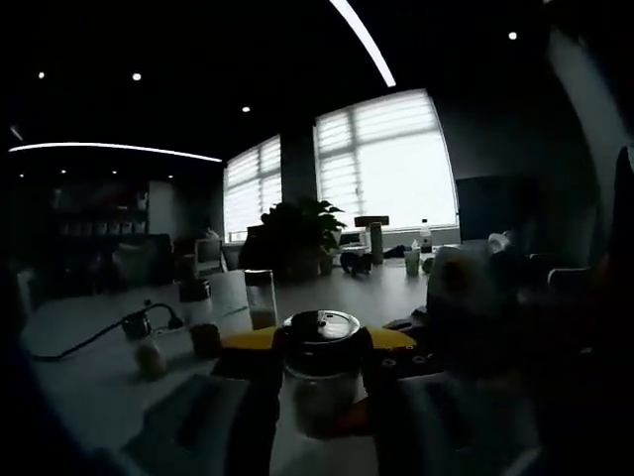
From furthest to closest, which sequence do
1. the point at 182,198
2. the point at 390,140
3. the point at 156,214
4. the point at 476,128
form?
1. the point at 182,198
2. the point at 156,214
3. the point at 390,140
4. the point at 476,128

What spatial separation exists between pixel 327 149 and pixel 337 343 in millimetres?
2948

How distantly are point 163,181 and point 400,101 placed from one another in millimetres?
5463

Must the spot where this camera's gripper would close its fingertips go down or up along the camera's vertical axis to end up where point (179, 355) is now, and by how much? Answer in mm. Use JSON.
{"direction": "down", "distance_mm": 125}

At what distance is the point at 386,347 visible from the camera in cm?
8.3

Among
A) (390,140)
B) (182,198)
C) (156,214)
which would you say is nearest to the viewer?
(390,140)

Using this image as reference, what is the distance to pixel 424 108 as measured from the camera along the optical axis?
77.76 inches

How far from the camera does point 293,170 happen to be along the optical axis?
10.081 ft

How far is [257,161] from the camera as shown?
3.67 metres

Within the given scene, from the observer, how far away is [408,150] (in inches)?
84.06

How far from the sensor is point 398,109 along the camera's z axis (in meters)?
2.15

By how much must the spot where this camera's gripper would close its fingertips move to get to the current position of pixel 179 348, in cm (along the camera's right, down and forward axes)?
(-22.3, 12.4, 10.9)

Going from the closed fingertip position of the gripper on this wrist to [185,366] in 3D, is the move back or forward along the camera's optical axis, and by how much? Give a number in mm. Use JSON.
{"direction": "forward", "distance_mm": 70}

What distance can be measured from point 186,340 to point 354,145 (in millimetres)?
2704

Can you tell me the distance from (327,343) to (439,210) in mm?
2301

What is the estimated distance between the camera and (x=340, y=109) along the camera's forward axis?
2.61 metres

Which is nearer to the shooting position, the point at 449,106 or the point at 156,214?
the point at 449,106

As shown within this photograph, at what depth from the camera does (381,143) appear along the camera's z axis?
2294mm

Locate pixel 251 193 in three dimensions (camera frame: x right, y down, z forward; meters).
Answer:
(-1.389, -0.827, 3.767)

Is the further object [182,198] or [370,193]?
[182,198]

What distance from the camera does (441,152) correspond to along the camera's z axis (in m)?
1.94

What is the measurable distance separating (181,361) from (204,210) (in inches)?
199.29

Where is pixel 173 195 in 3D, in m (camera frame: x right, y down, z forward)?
(-3.881, -1.066, 4.301)

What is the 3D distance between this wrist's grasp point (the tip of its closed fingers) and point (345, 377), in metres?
0.04

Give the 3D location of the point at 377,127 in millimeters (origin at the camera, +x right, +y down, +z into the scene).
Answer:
(689, -1387, 2316)

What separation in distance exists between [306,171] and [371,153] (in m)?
1.01
